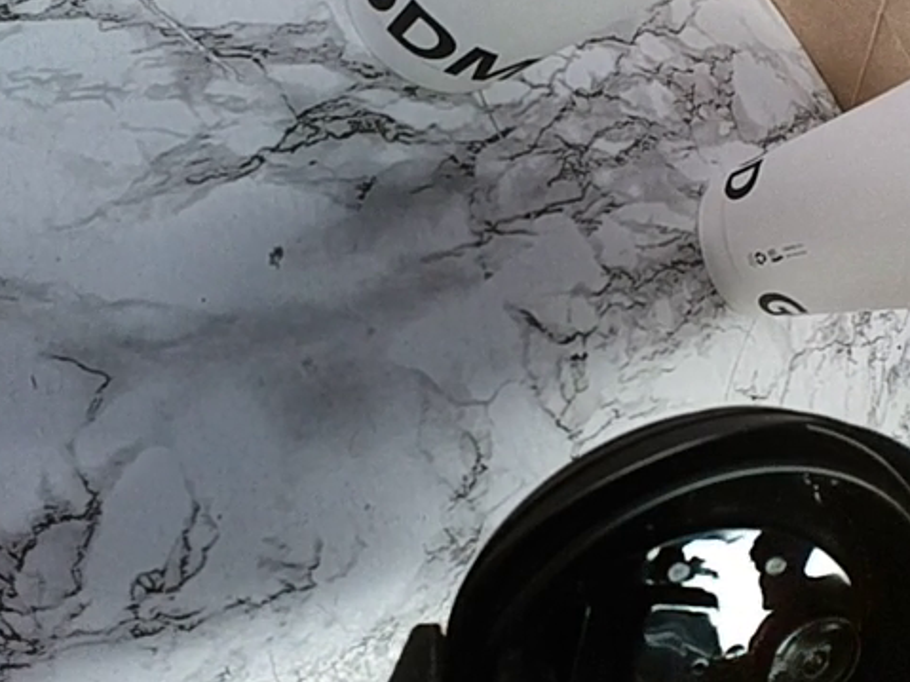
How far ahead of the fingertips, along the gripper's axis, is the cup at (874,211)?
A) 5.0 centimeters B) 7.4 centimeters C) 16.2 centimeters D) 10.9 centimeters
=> D
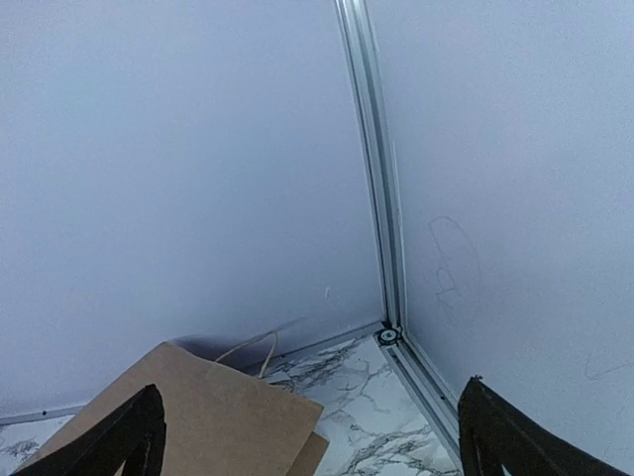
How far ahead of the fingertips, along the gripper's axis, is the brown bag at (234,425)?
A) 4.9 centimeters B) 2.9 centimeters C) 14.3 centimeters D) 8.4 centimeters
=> C
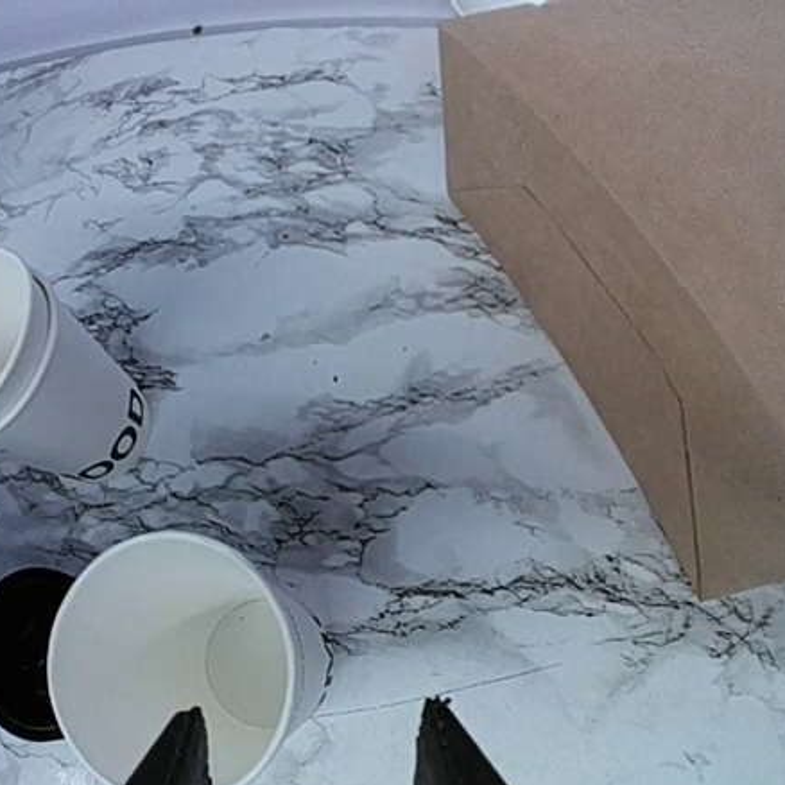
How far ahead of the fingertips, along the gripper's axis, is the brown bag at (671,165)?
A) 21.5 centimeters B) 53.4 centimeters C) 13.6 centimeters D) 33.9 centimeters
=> C
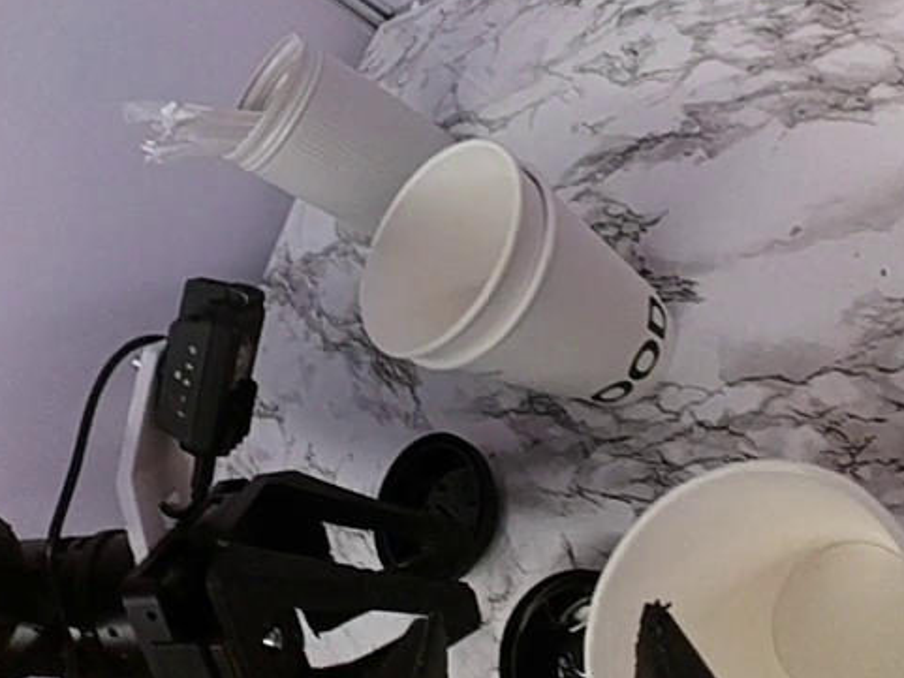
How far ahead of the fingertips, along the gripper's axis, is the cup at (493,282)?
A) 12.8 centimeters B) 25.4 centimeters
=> A
